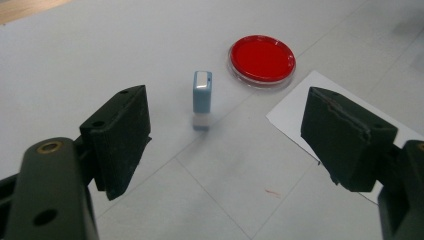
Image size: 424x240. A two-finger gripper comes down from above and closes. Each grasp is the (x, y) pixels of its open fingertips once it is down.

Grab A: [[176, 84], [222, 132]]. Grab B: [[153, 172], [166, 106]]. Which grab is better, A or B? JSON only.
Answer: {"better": "A", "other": "misses"}

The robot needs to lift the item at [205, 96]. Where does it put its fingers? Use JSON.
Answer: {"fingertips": [[181, 103], [223, 105]]}

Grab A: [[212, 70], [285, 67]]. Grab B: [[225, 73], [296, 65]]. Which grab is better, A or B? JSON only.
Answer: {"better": "B", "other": "finger_hits_object"}

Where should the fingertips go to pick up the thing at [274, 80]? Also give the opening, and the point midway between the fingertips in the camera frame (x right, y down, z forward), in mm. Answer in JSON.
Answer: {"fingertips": [[224, 54], [296, 74]], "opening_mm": 90, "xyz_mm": [58, -67, 263]}

